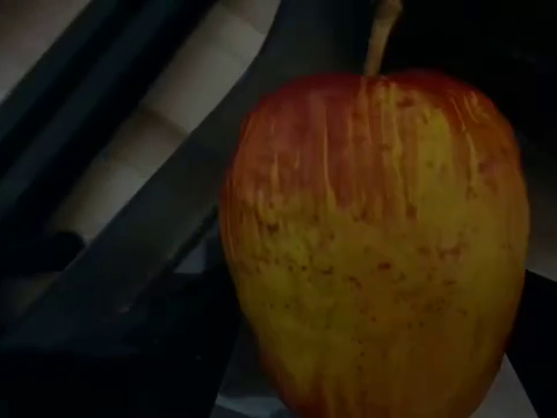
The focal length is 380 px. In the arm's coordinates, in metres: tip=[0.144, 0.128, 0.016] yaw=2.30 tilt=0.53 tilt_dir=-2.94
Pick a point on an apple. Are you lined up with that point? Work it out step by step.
Apple: at (375, 237)
Where the gripper would land: (370, 277)
Error right in the picture ≈ -0.014 m
Error up in the picture ≈ 0.010 m
Picture right, in the arm's axes = (cos(yaw), sin(yaw)) = (cos(2.30), sin(2.30)) = (-0.666, 0.746)
Picture up, in the arm's axes = (-sin(yaw), cos(yaw)) = (-0.746, -0.666)
Move = error right * picture right + error up * picture up = -0.014 * (-0.666, 0.746) + 0.010 * (-0.746, -0.666) = (0.002, -0.017) m
Goal = tip + move = (0.144, 0.128) + (0.002, -0.017) = (0.146, 0.111) m
Distance to move = sqrt(0.002^2 + (-0.017)^2) = 0.017 m
Lined up (within 0.02 m)? 0.017 < 0.02, so yes
